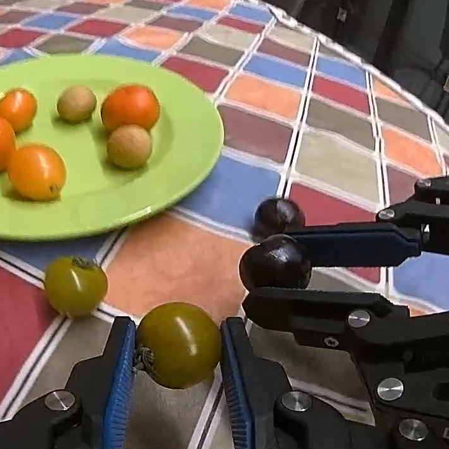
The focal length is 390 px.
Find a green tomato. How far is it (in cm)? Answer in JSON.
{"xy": [179, 344], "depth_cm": 11.1}
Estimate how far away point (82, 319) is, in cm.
17.1
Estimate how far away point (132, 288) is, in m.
0.186
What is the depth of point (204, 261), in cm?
20.2
